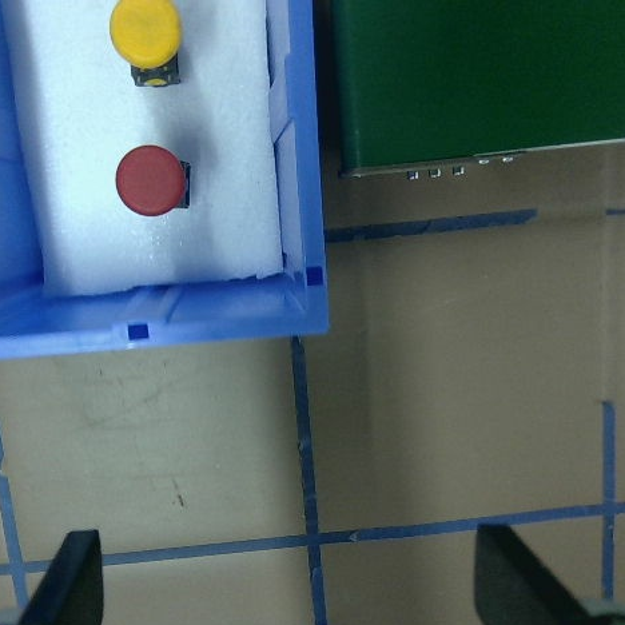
**Question:** If the image centre were the origin and the x-axis pointed right, would the yellow button @ [144, 26]'s x value be negative or positive?
**Answer:** Negative

**Question:** Would the NumPy slice img[:, :img.shape[1] // 2] include the yellow button @ [144, 26]?
**Answer:** Yes

